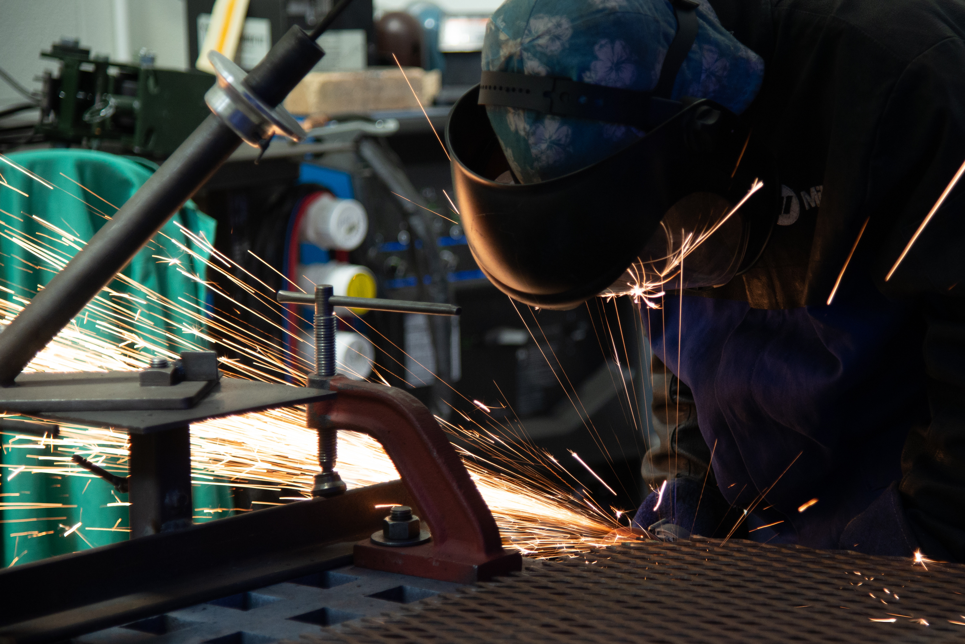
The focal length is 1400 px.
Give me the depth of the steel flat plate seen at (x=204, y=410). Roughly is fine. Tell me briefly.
About 99 cm.
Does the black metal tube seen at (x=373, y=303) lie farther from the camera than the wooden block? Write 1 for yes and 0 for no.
0
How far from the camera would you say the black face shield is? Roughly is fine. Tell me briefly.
Around 106 cm.
